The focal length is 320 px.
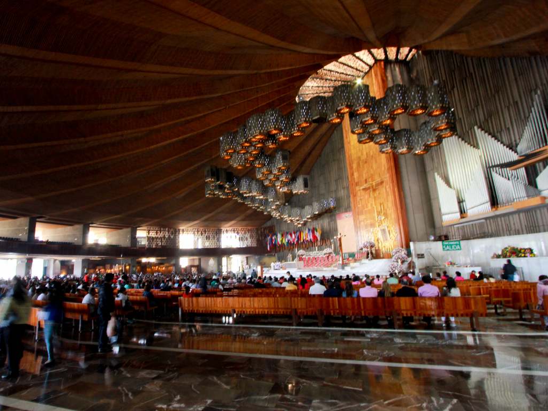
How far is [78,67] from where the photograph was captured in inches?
327

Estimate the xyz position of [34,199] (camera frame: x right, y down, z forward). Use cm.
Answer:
(-1286, -34, 1707)

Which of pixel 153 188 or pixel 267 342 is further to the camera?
pixel 153 188

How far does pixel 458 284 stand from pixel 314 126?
46.8 feet

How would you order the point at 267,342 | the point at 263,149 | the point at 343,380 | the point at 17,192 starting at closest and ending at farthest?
the point at 343,380 → the point at 267,342 → the point at 263,149 → the point at 17,192

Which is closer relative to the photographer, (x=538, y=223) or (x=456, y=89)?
(x=538, y=223)

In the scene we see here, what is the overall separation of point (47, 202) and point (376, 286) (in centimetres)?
1846

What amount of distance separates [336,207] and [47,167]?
1729cm

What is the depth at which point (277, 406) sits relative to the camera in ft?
9.58

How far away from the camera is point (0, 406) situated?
127 inches

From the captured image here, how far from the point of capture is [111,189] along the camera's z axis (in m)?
18.5

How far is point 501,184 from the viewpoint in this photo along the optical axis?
34.4ft

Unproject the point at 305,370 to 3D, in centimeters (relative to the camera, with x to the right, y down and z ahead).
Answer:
(38, 199, 384)

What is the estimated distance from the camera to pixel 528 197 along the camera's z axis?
9.45 metres

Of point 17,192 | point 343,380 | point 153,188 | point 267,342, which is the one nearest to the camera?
point 343,380

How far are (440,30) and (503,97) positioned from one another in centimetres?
342

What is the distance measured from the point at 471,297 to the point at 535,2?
791 cm

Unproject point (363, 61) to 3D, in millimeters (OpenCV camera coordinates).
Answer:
(4745, -7639, 16865)

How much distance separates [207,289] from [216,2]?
28.0ft

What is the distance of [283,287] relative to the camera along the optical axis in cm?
1133

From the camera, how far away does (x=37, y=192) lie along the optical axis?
16303 millimetres

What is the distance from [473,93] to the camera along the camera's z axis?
12.7m

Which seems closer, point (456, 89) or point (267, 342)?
point (267, 342)
